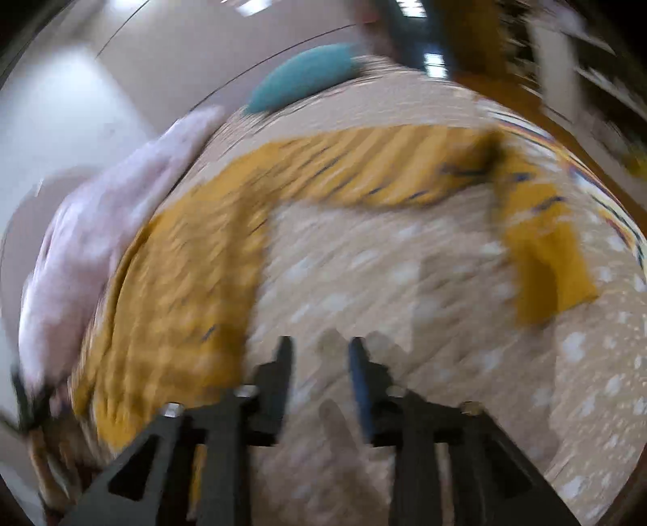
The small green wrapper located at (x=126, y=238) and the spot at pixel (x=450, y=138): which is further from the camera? I don't see the small green wrapper anywhere in the frame.
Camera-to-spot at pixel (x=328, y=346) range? 13.0 centimeters
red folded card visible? nope
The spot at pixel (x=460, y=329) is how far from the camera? 10.3 centimeters
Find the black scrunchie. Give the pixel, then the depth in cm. The camera can't see the black scrunchie from here.
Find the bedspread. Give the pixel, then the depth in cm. (x=384, y=283), 13.3 centimeters
